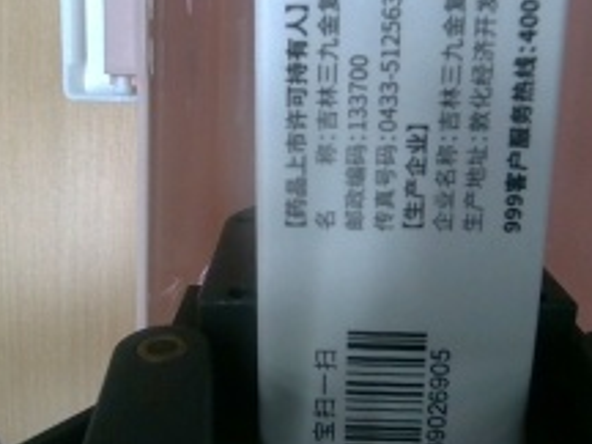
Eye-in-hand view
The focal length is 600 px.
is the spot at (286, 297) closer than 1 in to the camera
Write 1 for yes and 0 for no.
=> 0
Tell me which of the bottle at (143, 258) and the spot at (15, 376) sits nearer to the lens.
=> Not visible.
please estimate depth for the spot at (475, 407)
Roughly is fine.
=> 3 in.
